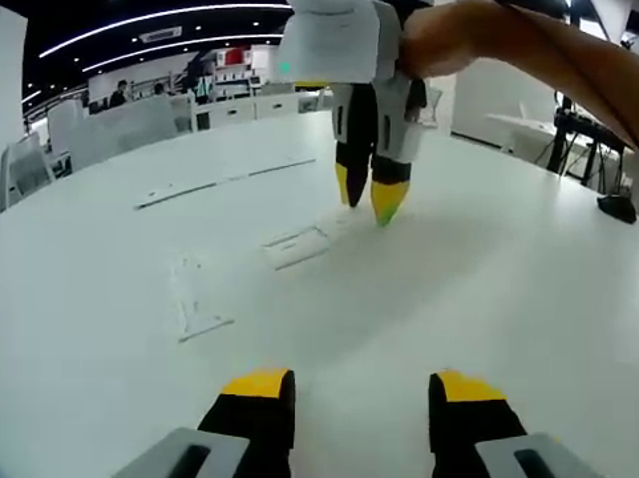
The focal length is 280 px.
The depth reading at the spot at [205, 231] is 27 centimetres.
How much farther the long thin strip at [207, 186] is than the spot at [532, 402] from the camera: 27 centimetres.
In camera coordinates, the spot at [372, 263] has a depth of 21 centimetres.
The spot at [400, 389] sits 12 centimetres from the camera.
